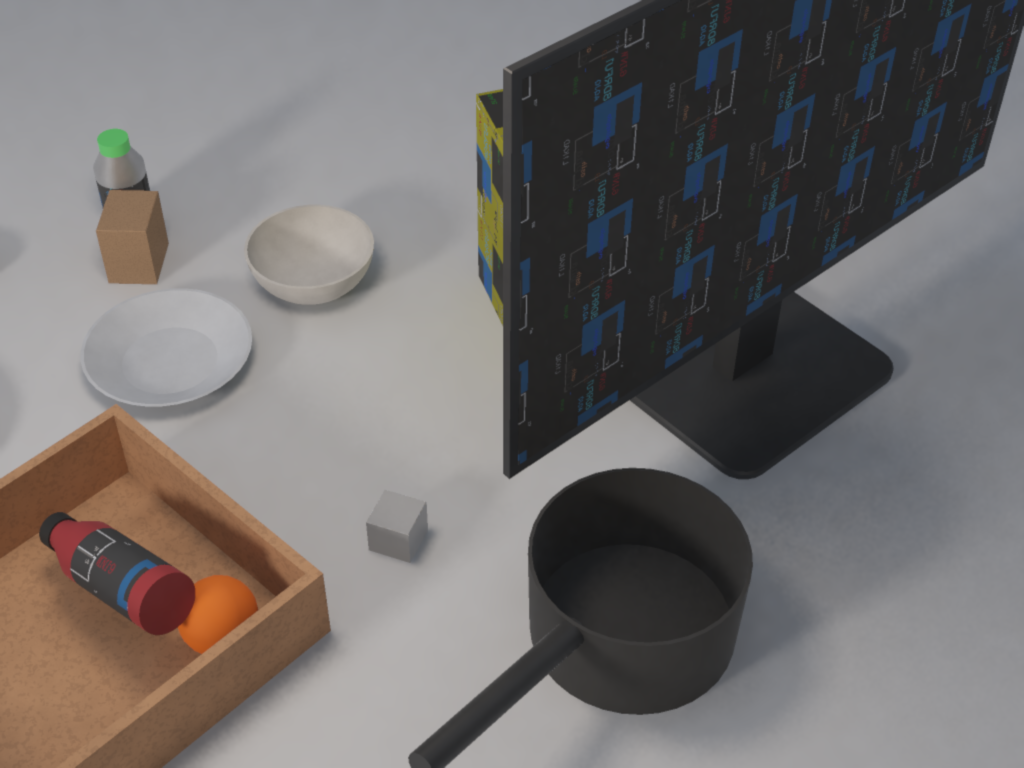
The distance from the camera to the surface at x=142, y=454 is 4.2 feet.
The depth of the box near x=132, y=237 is 4.8 feet.
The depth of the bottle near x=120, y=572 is 3.7 feet.
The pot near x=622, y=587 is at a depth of 4.1 feet.
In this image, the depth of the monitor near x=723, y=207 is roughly 3.9 feet.
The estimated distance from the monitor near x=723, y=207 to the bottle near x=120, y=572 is 1.8 feet.
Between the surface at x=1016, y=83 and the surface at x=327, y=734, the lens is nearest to the surface at x=327, y=734.
